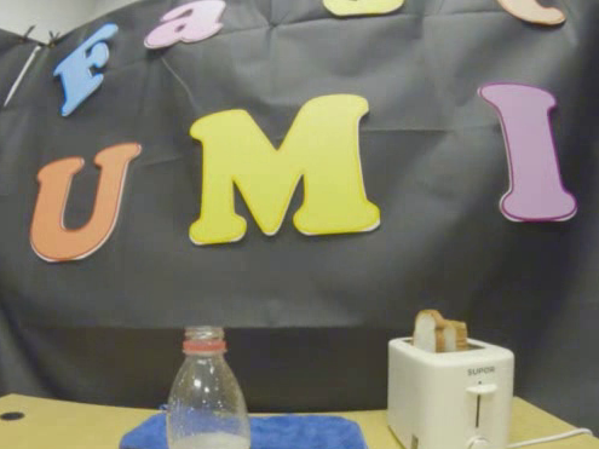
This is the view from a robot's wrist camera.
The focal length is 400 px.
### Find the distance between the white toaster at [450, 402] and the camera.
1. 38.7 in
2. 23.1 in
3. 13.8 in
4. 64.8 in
3. 13.8 in

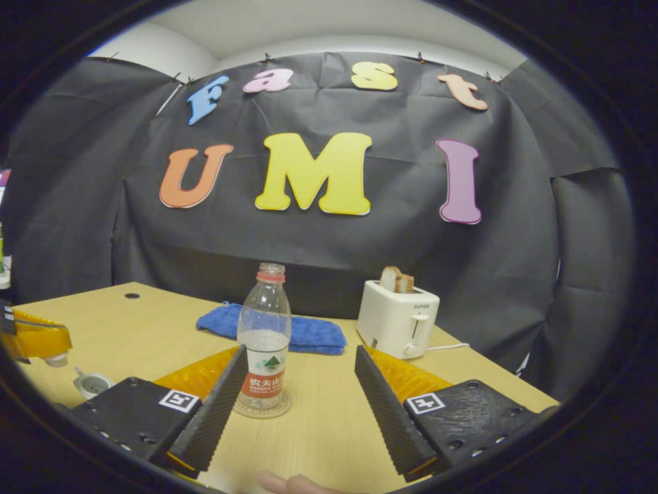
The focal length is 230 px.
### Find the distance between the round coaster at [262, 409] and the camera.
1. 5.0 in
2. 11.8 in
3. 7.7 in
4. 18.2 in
3. 7.7 in

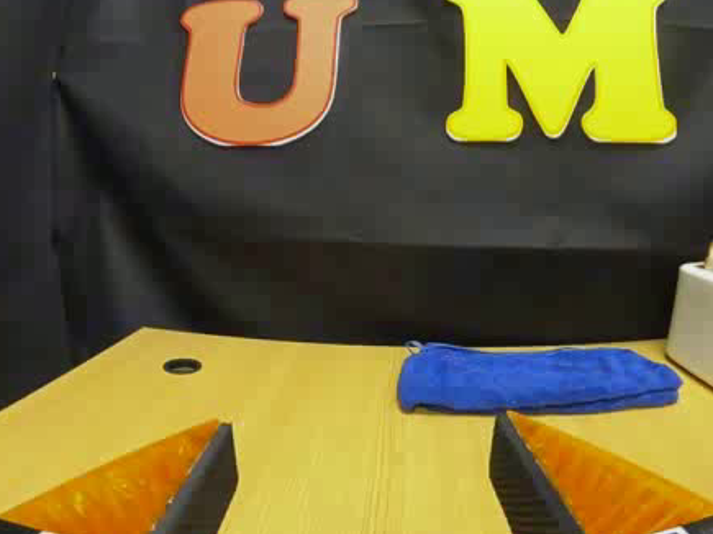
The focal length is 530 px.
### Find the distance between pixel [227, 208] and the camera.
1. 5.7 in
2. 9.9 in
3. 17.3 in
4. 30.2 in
4. 30.2 in

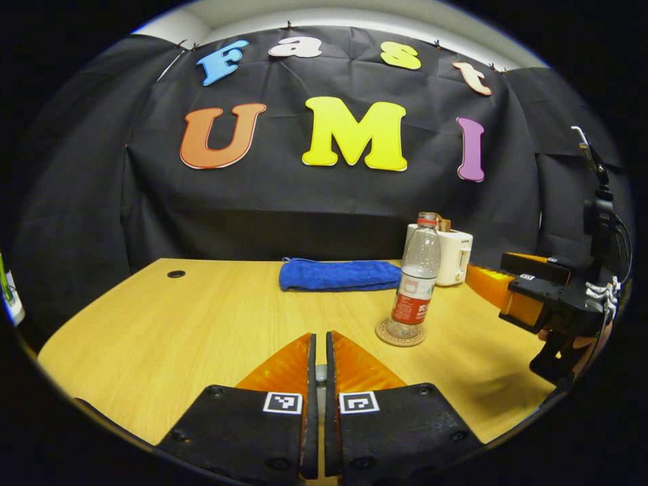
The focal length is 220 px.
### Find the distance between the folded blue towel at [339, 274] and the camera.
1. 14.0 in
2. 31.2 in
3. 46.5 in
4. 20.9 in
4. 20.9 in

